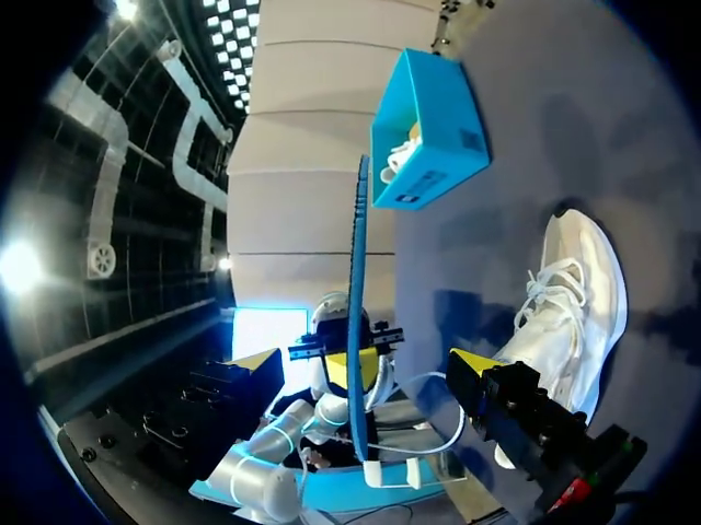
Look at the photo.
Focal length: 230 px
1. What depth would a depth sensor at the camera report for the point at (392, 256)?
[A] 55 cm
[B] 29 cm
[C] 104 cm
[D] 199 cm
D
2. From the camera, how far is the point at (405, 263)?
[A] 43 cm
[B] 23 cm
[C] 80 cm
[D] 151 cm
C
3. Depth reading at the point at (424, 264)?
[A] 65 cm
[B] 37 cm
A
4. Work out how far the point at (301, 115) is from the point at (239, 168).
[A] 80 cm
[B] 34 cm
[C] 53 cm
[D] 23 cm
A
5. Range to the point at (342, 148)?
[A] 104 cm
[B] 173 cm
B
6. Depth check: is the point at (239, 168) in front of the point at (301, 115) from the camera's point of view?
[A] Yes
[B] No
A
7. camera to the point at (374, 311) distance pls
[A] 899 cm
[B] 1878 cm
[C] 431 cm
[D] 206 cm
D
